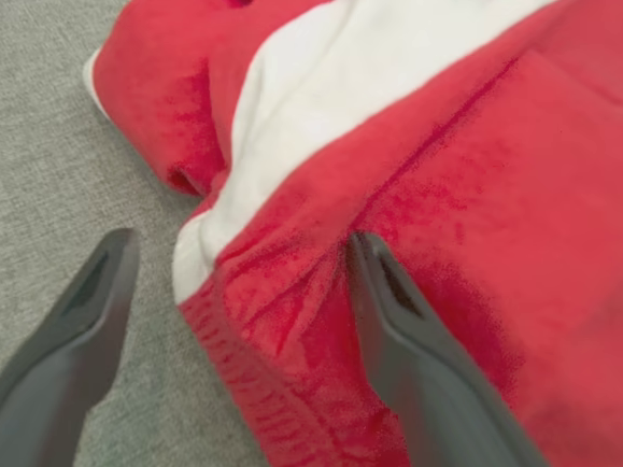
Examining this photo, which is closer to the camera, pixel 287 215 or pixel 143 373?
pixel 287 215

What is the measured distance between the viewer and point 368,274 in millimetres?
95

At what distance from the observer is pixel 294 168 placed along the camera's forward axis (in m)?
0.098

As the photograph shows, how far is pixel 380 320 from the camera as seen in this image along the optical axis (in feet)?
0.285

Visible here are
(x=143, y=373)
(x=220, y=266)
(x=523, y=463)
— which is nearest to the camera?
(x=523, y=463)

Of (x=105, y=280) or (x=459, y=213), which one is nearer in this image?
(x=105, y=280)

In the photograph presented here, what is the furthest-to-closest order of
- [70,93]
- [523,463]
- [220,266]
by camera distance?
[70,93] > [220,266] > [523,463]

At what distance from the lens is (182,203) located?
148mm

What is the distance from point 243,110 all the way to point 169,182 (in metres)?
0.036

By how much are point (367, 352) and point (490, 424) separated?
0.025 m

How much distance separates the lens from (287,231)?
0.096 m

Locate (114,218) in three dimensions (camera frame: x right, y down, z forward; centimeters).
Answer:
(-5.4, -0.4, 14.0)

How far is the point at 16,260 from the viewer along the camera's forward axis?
0.415ft

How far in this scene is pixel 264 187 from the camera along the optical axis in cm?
9.7

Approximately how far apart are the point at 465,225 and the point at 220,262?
0.048 m

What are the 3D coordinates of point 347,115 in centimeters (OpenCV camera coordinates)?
(0.7, -2.2, 10.2)

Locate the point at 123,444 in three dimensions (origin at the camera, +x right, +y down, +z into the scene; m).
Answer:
(-0.044, 0.050, 0.119)

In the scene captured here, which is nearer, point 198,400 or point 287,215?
point 287,215

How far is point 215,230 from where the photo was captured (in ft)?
0.323

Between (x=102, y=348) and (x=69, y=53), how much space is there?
0.121 m

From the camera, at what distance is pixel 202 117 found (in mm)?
123

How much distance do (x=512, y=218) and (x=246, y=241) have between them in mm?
51

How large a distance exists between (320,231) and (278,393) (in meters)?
0.032
